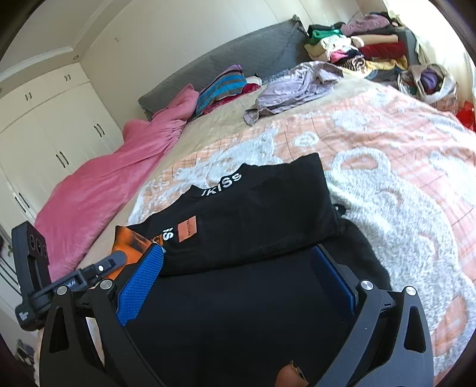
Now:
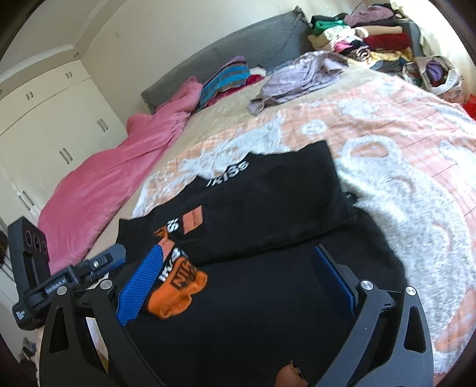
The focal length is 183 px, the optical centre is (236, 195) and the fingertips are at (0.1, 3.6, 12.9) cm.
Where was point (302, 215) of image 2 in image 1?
[292, 226]
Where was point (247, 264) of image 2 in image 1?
[240, 272]
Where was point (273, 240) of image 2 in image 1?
[264, 250]
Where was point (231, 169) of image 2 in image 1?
[225, 180]
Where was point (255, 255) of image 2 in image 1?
[248, 264]
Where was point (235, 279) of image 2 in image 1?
[229, 286]
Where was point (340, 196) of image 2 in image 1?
[328, 208]
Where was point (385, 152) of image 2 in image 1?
[375, 164]
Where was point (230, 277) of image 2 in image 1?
[224, 284]
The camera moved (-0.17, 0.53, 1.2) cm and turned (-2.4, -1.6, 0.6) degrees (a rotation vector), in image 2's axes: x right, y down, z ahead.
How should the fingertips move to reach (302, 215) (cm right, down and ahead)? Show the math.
In image 1: (292, 226)
Lens distortion: small
Corrected for the turn = (292, 226) rotated by (2.4, 1.6, -0.6) degrees = (298, 218)
Disparity in x = 298 - 302 = -4 px, too small to triangulate
Depth ≈ 20.7 cm
Right of the camera ≈ 7.8 cm
Down from the camera ≈ 2.3 cm
From the fingertips = (right, down, depth) - fingertips = (7.8, 2.3, 20.7) - (0.1, 3.6, 12.9) = (7.7, -1.3, 7.8) cm
Between the fingers? no
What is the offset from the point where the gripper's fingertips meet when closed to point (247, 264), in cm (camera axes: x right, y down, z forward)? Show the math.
In image 1: (240, 272)
Lens distortion: small
Corrected for the turn = (240, 272) rotated by (2.4, 1.6, -0.6) degrees = (246, 263)
Disparity in x = 246 - 247 = -1 px, too small to triangulate
Depth ≈ 19.8 cm
Right of the camera ≈ 1.2 cm
Down from the camera ≈ 7.9 cm
From the fingertips = (right, down, depth) - fingertips = (1.2, 7.9, 19.8) - (0.1, 3.6, 12.9) = (1.1, 4.3, 6.9) cm
Between the fingers? no
